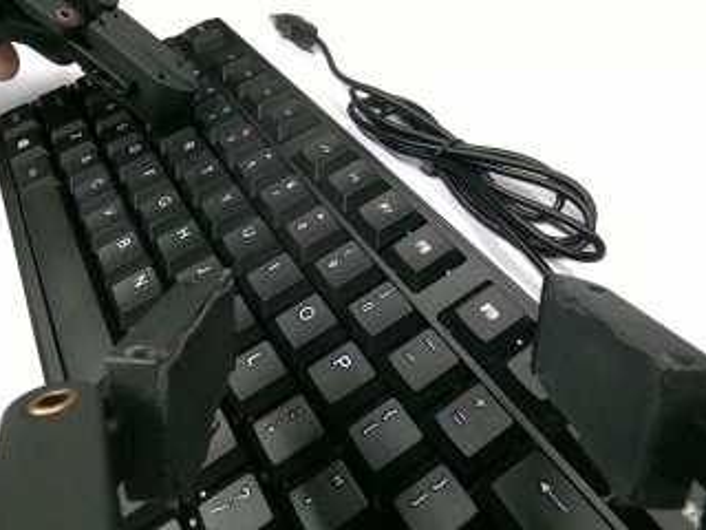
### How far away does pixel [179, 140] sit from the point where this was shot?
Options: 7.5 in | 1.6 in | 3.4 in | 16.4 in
7.5 in

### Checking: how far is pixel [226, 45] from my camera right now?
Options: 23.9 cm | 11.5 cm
23.9 cm

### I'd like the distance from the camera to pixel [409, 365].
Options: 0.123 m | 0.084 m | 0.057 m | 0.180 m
0.123 m

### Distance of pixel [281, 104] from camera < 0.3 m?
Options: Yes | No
Yes

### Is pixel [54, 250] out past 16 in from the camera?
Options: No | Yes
No

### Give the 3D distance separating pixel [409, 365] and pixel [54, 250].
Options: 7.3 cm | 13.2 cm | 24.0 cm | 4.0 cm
13.2 cm

